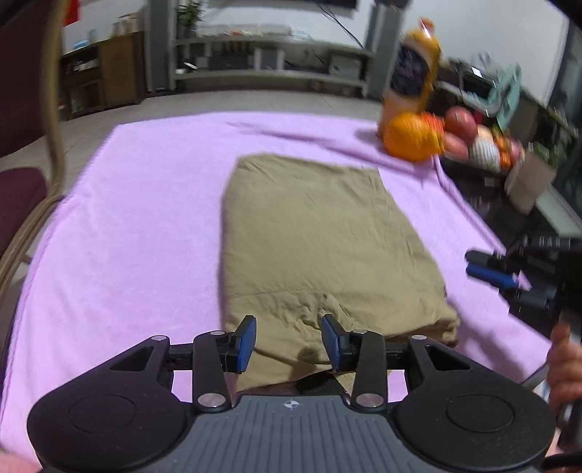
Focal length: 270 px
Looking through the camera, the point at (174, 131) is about 43.2 cm away.
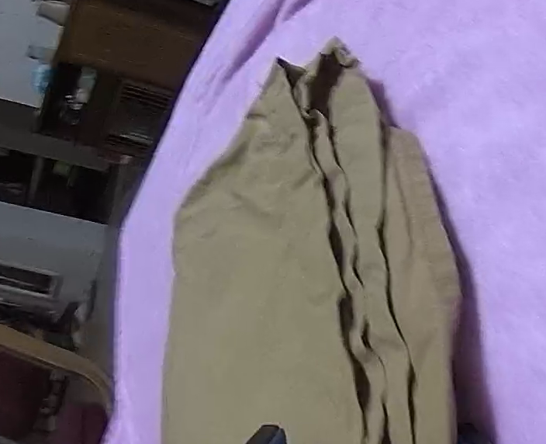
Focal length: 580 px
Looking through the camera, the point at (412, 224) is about 16.6 cm away.
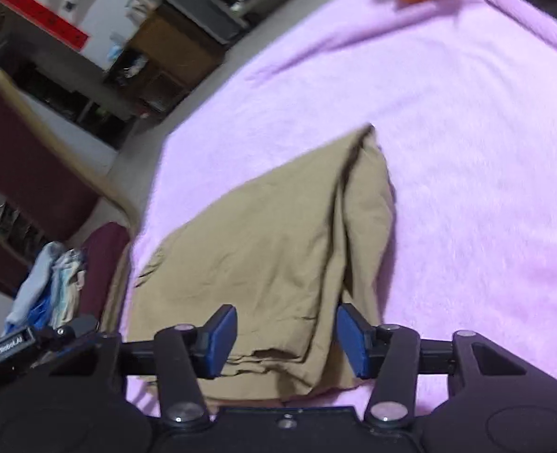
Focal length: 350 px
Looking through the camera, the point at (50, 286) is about 52.5 cm away.
